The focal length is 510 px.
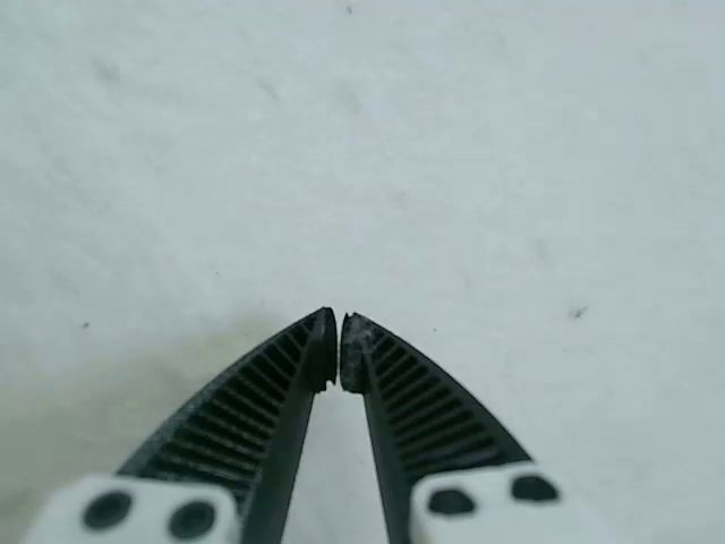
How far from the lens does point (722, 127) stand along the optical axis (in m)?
0.19

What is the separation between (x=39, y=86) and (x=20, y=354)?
0.237 ft

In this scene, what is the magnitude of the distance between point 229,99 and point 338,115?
3.3 centimetres

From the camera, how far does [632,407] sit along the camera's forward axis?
0.17 meters

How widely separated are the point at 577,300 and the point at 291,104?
4.44 inches

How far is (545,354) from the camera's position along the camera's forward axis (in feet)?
0.56

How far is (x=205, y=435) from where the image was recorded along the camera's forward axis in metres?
0.09

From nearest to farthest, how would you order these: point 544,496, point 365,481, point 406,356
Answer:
point 544,496 < point 406,356 < point 365,481

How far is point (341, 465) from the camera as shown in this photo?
150 millimetres

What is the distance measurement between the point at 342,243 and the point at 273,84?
0.170 feet

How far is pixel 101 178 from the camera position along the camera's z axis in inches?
5.62

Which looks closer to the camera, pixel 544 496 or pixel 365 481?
pixel 544 496

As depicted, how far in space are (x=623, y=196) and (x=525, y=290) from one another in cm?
5.1

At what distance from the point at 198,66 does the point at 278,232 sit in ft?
0.18

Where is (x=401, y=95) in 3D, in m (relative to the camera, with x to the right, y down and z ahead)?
(0.014, -0.053, 0.164)

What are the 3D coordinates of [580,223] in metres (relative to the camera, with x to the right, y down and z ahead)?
(0.076, -0.014, 0.175)

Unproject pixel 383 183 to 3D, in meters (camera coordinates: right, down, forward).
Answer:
(0.009, -0.025, 0.160)

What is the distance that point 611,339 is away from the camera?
175mm

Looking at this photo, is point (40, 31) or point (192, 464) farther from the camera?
point (40, 31)

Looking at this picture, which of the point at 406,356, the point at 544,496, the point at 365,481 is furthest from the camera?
the point at 365,481

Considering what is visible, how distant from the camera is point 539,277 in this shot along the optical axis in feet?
0.56

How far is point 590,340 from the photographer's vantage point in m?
0.17

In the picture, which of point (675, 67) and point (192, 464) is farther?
point (675, 67)
